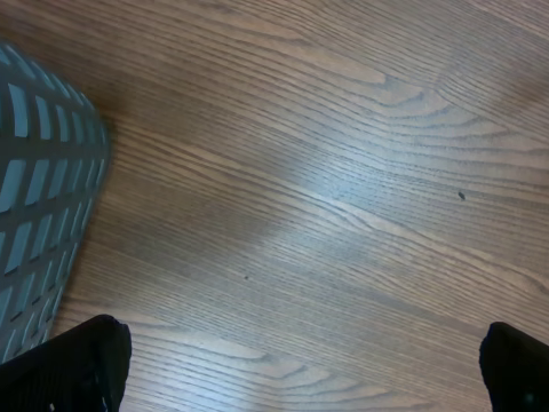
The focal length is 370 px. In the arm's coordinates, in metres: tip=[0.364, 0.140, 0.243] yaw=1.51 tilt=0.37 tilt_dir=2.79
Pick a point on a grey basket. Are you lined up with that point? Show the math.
Grey basket: pixel (22, 148)
Spot straight below the gripper: (271, 217)
Gap right in the image ≈ -0.115 m
Gap up in the image ≈ 0.053 m
Image right, in the arm's axes = (cos(yaw), sin(yaw)) = (cos(1.51), sin(1.51)) = (0.061, 0.998)
Image up, in the arm's axes = (-sin(yaw), cos(yaw)) = (-0.998, 0.061)
Move = gap right × image right + gap up × image up = -0.115 × (0.061, 0.998) + 0.053 × (-0.998, 0.061) = (-0.060, -0.112) m
New position = tip + move = (0.364, 0.140) + (-0.060, -0.112) = (0.304, 0.028) m
Distance to move = √((-0.060)² + (-0.112)²) = 0.127 m
Lined up (within 0.02 m)? 0.127 ≥ 0.02, so no
